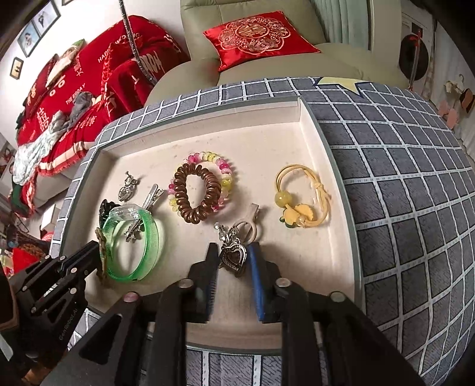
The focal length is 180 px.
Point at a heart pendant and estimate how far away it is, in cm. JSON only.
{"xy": [233, 256], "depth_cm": 12.6}
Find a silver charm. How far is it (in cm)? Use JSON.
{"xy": [127, 191], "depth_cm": 18.7}
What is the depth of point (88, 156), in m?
0.288
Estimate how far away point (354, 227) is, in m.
0.092
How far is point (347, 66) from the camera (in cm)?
39.1
